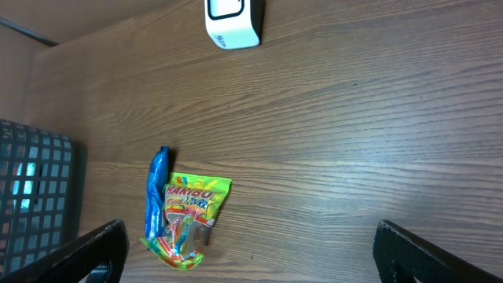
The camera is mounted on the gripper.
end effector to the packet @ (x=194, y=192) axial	28.7cm
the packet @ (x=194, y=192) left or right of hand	left
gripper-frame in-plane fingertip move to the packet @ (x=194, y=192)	left 9.6cm / down 19.2cm
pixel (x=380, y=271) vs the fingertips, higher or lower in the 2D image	lower
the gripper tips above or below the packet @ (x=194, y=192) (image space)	below
